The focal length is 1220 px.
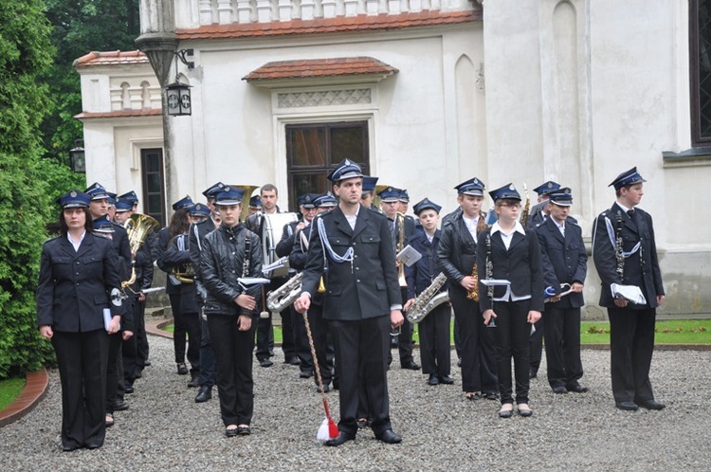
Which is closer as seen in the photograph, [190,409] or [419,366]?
[190,409]

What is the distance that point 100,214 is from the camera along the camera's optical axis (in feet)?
36.3

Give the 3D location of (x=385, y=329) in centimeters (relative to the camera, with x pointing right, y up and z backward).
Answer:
(24, -74, -964)

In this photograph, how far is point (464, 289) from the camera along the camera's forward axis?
1157cm

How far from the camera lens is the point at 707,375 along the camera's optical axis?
1249 cm

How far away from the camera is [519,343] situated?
34.6 ft

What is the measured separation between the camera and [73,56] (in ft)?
128

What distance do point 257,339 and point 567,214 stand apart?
14.4 ft

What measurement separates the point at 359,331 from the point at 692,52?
10.4 metres

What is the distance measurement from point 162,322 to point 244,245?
10510 mm

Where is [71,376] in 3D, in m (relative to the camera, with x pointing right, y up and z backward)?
(-2.27, -1.13, -9.74)

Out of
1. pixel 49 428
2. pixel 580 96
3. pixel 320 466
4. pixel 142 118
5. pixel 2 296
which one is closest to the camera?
pixel 320 466

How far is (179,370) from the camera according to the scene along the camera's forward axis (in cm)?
1411

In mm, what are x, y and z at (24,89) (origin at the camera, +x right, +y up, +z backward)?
(-3839, 1697, -14094)

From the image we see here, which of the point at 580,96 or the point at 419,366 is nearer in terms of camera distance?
the point at 419,366

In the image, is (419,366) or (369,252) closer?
(369,252)

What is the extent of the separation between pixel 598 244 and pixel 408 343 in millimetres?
3761

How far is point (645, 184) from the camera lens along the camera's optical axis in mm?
18203

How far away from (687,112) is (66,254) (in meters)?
11.2

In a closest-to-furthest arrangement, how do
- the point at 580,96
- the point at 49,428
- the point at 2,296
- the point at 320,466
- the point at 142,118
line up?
the point at 320,466 < the point at 49,428 < the point at 2,296 < the point at 580,96 < the point at 142,118

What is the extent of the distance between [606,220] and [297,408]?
3317 mm

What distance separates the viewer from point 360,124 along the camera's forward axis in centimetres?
2078

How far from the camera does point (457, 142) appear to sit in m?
20.4
